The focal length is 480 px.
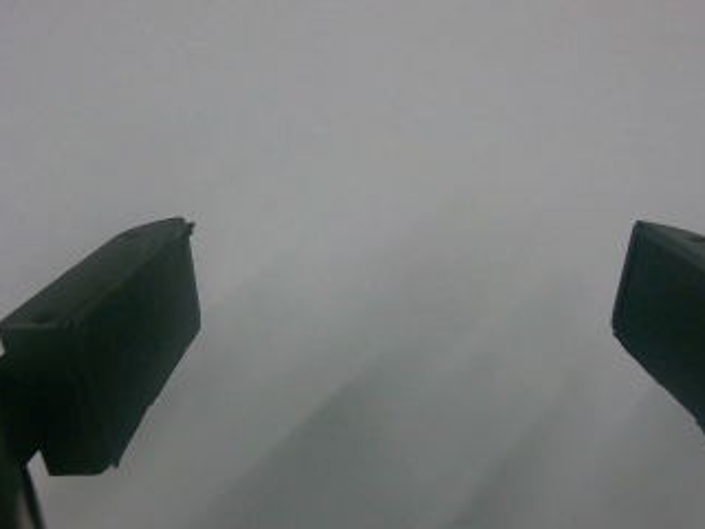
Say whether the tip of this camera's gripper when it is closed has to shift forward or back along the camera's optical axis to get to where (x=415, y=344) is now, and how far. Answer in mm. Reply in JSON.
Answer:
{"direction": "forward", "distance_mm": 35}

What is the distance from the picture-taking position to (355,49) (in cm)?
22.9

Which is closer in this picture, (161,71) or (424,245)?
(424,245)

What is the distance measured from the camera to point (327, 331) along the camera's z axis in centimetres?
14.8

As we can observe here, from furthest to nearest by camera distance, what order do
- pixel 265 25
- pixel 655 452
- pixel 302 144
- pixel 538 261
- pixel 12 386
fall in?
pixel 265 25, pixel 302 144, pixel 538 261, pixel 655 452, pixel 12 386

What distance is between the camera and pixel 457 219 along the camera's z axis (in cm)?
16.7

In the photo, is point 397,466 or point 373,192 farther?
point 373,192

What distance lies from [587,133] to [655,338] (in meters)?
0.123

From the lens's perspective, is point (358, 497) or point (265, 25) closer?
point (358, 497)

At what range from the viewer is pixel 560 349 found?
136 mm

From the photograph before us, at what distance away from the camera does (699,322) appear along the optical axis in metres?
0.074

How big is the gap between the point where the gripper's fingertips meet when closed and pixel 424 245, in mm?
56

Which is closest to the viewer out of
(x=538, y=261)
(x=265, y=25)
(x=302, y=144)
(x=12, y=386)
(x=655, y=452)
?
(x=12, y=386)

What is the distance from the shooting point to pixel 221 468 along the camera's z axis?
12.8 centimetres

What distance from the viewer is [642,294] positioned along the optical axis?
86 millimetres

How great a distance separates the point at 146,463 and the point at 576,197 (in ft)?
0.523

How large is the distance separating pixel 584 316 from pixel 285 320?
0.301ft

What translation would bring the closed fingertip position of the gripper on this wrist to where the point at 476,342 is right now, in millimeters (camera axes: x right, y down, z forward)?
(27, 28, 33)

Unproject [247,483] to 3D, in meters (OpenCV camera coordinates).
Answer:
(-0.027, 0.057, 0.125)

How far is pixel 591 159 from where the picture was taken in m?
0.174

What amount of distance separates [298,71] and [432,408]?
0.544 ft

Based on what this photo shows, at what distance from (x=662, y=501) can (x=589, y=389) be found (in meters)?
0.030

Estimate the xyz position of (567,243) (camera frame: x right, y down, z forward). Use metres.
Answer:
(0.072, -0.007, 0.156)

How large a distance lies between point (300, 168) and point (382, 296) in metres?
0.066

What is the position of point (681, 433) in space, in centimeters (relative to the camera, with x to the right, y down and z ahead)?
(8.7, 4.4, 12.1)

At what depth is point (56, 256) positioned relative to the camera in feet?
0.574

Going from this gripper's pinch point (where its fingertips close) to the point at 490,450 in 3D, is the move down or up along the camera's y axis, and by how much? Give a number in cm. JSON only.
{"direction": "down", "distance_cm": 5.3}
